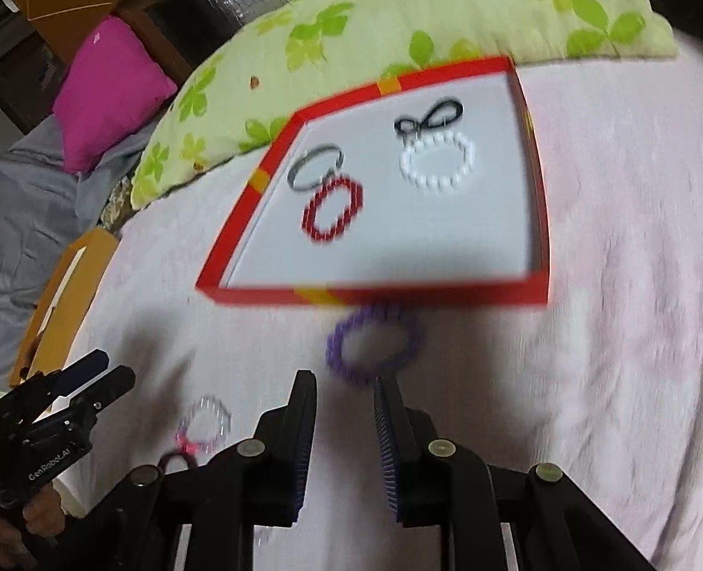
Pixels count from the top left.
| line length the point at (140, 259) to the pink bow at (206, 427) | 34 cm |
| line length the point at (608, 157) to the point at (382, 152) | 20 cm |
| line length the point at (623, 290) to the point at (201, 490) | 21 cm |
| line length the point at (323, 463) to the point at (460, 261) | 15 cm |
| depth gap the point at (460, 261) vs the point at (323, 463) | 3 cm |
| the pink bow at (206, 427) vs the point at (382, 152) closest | The pink bow at (206, 427) |
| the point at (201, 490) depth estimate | 7 cm |
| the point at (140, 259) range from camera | 46 cm |
